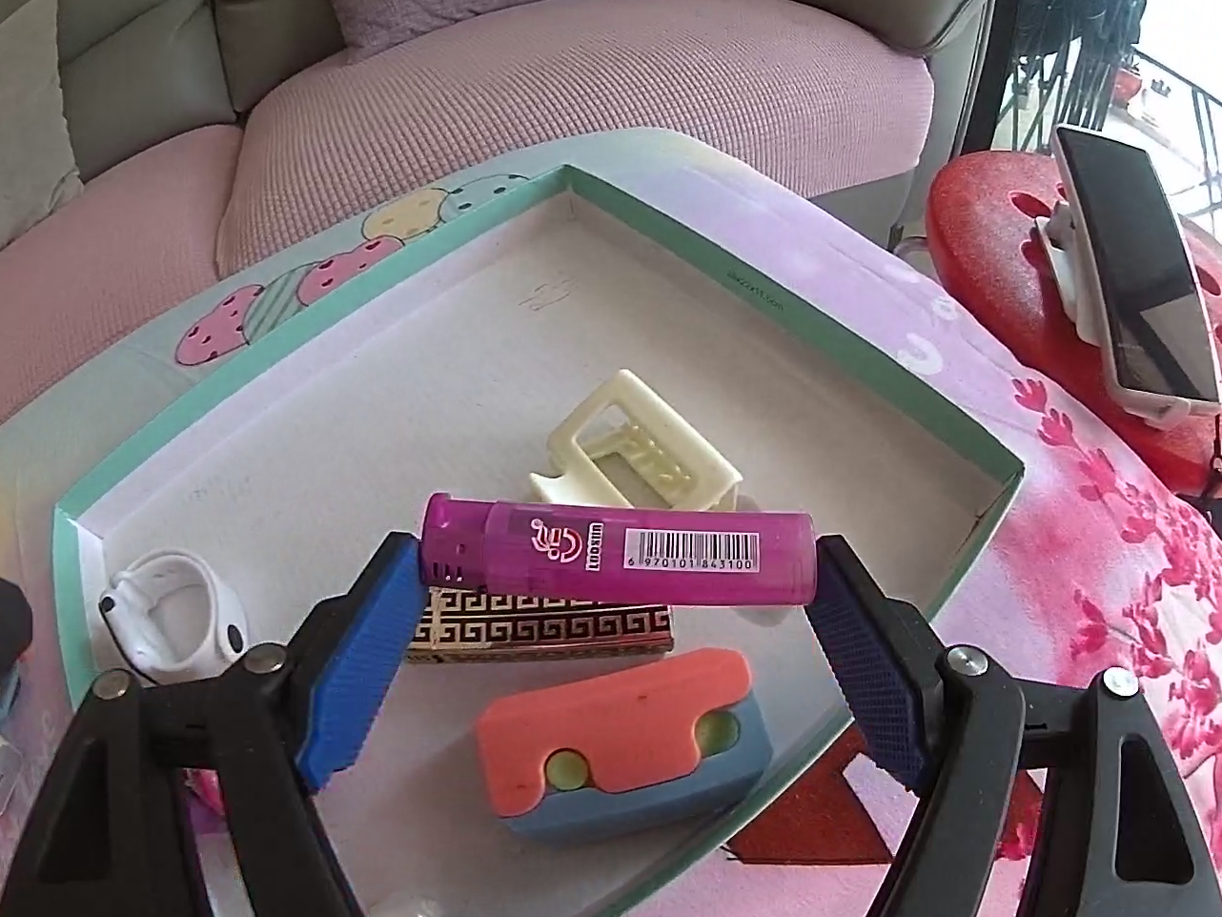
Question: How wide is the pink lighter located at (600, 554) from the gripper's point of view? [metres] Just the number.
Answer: 0.019

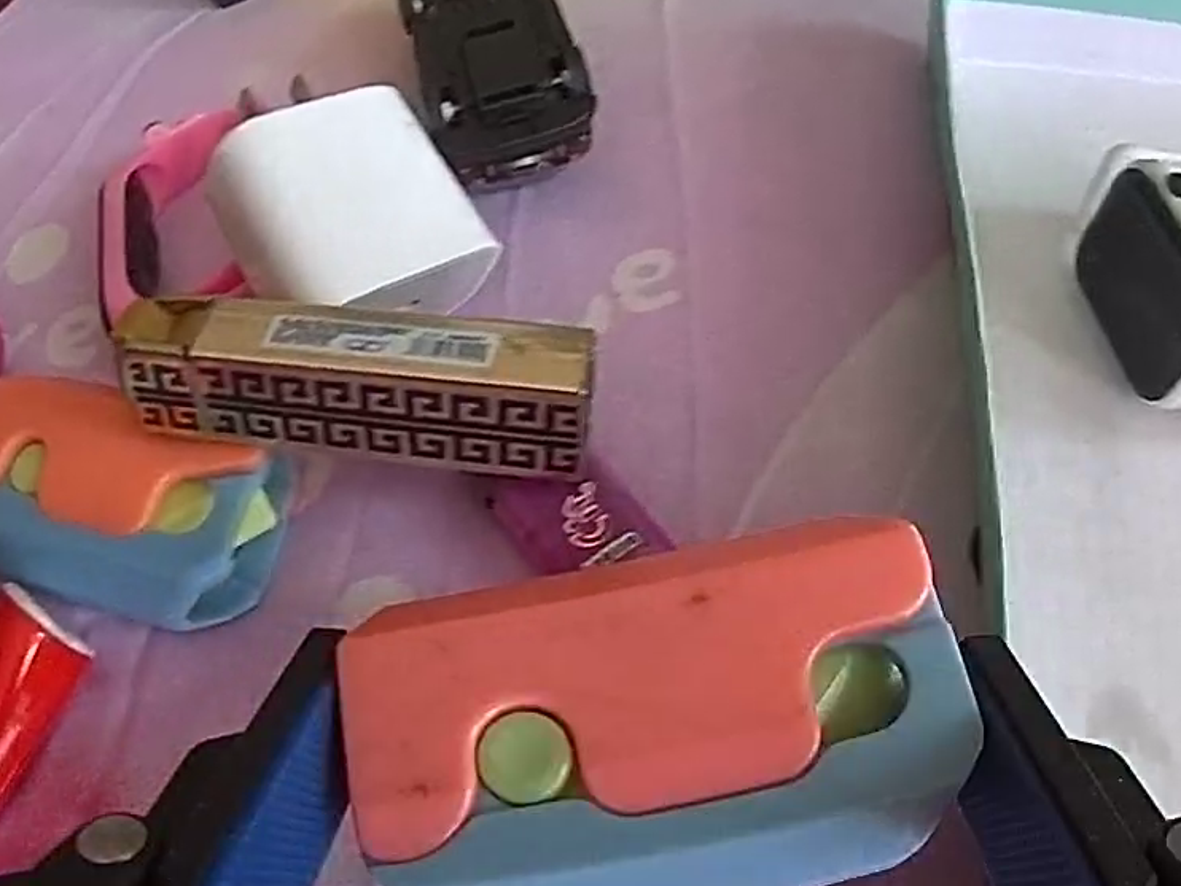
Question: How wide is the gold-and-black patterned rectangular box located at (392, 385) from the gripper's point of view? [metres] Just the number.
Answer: 0.024

